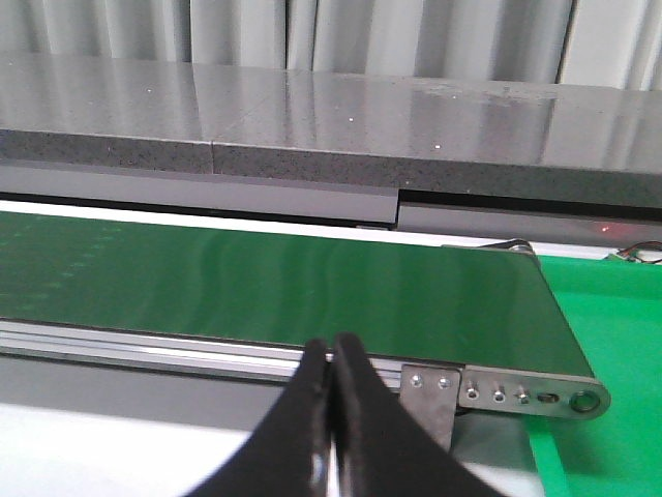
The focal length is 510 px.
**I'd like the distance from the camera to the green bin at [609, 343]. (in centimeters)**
~42.9 centimeters

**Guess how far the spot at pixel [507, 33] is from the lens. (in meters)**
~1.151 meters

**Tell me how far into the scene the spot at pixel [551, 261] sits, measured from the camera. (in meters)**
~0.497 meters

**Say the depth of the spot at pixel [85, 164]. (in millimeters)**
~620 millimeters

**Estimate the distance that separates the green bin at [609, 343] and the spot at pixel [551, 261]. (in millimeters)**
~95 millimeters

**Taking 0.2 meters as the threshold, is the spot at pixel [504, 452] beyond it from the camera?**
Yes

